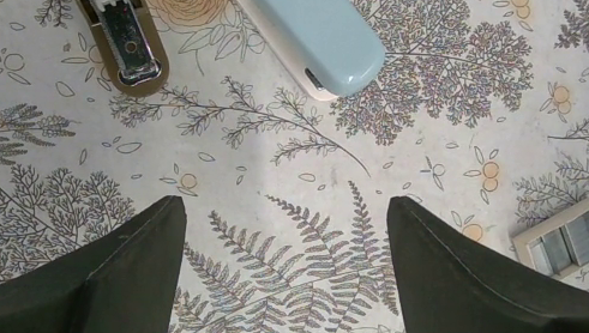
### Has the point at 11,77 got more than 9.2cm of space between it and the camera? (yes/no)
Yes.

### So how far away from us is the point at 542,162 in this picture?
The camera is 29cm from the point at 542,162.

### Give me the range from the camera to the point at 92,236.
24cm, roughly.

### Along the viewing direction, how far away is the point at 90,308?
Roughly 8cm.

